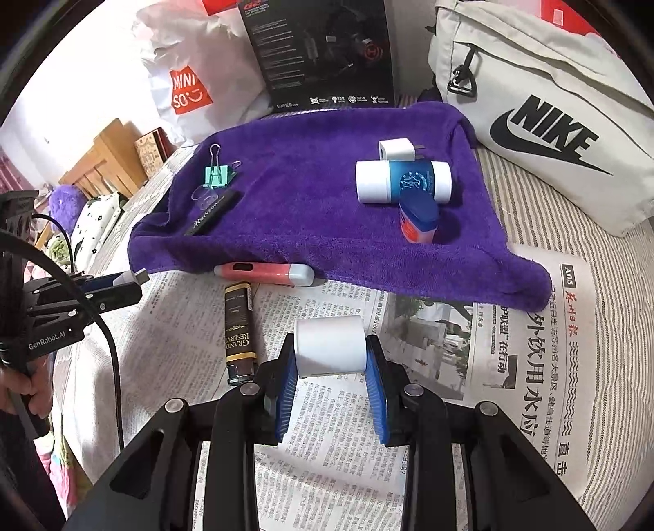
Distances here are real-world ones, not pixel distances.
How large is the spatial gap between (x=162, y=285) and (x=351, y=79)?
0.370m

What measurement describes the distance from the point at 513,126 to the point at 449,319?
8.53 inches

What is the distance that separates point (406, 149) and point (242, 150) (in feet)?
0.731

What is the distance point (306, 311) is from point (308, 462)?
0.102m

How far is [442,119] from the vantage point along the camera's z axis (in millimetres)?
218

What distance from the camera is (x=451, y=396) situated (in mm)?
126

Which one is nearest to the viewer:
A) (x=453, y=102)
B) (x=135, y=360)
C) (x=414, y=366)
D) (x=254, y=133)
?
(x=414, y=366)

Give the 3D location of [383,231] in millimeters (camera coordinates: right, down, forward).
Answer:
(40, -36, 191)

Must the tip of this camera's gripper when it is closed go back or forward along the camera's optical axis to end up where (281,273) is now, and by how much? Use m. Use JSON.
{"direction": "forward", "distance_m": 0.044}

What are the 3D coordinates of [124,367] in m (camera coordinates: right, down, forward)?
(-0.201, 0.086, 0.170)

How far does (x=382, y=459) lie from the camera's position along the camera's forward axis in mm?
114

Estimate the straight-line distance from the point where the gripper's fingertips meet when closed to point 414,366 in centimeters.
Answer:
5.4

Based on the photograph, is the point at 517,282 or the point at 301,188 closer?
the point at 517,282

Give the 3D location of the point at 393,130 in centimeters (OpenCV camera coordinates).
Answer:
(7.1, -17.1, 24.9)

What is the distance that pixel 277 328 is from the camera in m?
0.172

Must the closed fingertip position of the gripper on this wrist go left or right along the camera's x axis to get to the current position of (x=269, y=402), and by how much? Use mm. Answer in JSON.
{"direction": "left", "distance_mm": 21}

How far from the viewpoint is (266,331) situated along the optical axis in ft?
0.565

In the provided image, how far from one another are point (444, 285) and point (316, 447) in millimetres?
127

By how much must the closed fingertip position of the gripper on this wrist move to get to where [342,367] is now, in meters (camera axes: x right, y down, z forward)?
(0.004, 0.003, -0.022)

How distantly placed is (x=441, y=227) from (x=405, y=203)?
45mm

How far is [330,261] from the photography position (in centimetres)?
16.1

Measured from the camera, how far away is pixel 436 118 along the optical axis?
0.730 ft

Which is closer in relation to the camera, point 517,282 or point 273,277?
point 517,282

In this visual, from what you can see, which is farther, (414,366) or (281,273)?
(281,273)

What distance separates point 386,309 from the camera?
0.165m

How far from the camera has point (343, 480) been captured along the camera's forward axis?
10.9 cm

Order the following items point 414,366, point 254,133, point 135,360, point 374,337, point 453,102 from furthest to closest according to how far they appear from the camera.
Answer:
point 254,133 → point 453,102 → point 135,360 → point 414,366 → point 374,337
